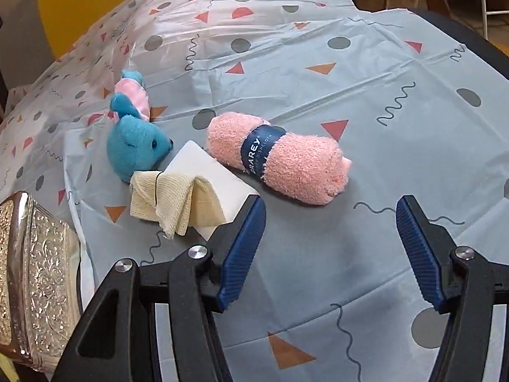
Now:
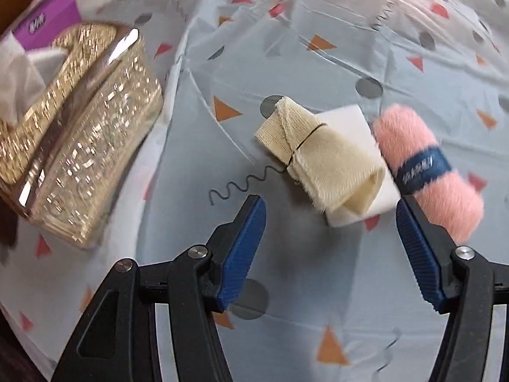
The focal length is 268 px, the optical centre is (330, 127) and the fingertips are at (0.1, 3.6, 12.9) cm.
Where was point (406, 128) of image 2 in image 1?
[226, 130]
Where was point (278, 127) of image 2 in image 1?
[138, 197]
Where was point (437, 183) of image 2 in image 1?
[271, 155]
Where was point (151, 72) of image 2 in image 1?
[53, 217]
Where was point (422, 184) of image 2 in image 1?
[262, 164]
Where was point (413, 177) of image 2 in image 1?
[254, 164]
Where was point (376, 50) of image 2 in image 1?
[197, 85]
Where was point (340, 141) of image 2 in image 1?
[169, 177]
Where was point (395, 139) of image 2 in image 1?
[223, 145]
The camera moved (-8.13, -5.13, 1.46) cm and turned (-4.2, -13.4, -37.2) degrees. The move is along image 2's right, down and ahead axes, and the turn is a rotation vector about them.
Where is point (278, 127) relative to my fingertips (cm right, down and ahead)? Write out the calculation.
In image 1: (138, 197)
Lens distortion: too large to triangulate
Depth ≈ 20.7 cm
Right of the camera = (x − centre x) × depth ÷ focal length = (278 − 330) × 20.7 ÷ 268 = -4.0 cm
Down from the camera = (y − centre y) × depth ÷ focal length = (127 − 127) × 20.7 ÷ 268 = 0.0 cm
Offset = (right, down, depth) − fingertips = (-4.0, 0.0, 20.7) − (0.1, 3.6, 12.9) = (-4.1, -3.6, 7.8) cm
Between the fingers? no
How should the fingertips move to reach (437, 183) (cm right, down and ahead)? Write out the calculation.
In image 1: (271, 155)
Lens distortion: too large to triangulate
Depth ≈ 19.0 cm
Right of the camera ≈ 8.2 cm
Down from the camera ≈ 4.2 cm
Offset = (right, down, depth) − fingertips = (8.2, 4.2, 19.0) − (0.1, 3.6, 12.9) = (8.1, 0.6, 6.1) cm
Between the fingers? no
